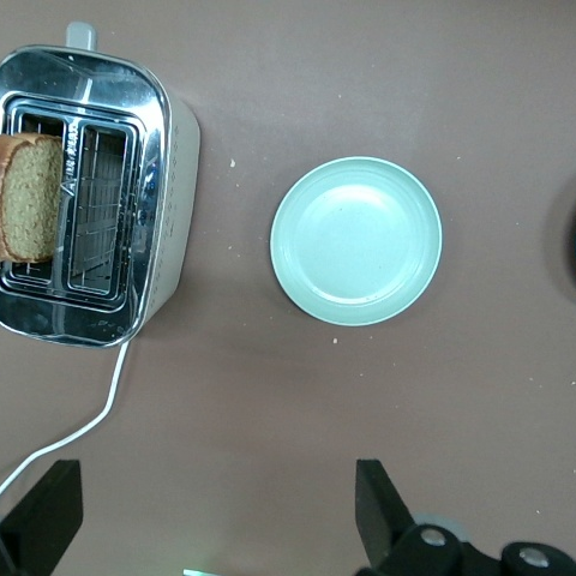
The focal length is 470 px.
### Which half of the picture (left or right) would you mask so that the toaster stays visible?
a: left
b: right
b: right

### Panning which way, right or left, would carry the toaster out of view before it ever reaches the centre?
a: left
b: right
b: right

